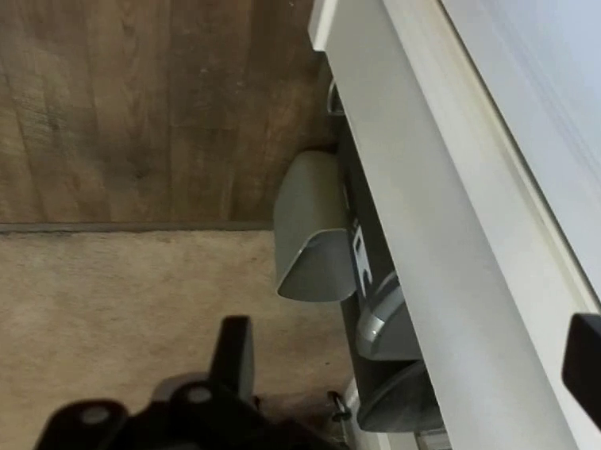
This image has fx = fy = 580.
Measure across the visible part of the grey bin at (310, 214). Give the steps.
Real size ≈ 35.4 cm
Edge pixels: (301, 153), (318, 301)
Size in the image = √((318 - 301)² + (301 - 153)²) = 149 px
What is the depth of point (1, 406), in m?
2.243
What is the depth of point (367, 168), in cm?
90.7
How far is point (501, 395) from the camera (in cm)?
57.2
